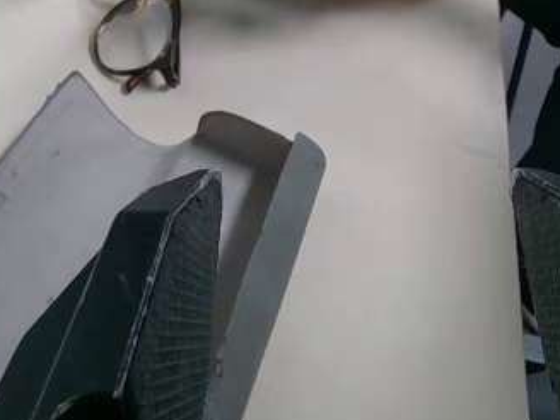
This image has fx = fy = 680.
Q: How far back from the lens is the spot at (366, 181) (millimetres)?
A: 314 mm
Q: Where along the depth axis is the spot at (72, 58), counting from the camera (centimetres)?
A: 34.6 cm
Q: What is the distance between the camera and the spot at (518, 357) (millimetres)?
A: 261 mm
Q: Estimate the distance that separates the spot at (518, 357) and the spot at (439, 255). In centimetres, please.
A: 5.2 cm
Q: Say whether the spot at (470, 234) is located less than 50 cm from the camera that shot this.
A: yes
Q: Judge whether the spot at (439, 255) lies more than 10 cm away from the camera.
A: yes
